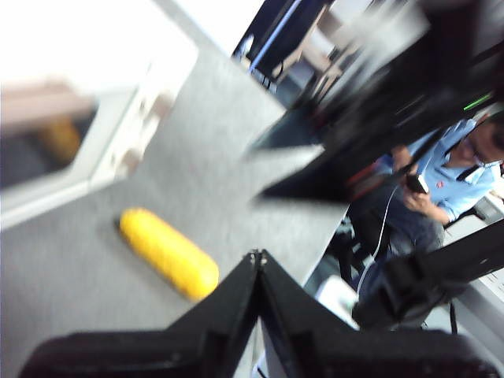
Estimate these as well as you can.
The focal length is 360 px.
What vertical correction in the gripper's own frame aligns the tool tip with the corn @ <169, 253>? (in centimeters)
down 13.6 cm
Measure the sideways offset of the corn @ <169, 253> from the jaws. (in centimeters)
left 10.0 cm
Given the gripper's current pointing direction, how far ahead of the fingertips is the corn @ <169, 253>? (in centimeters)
24.4 cm
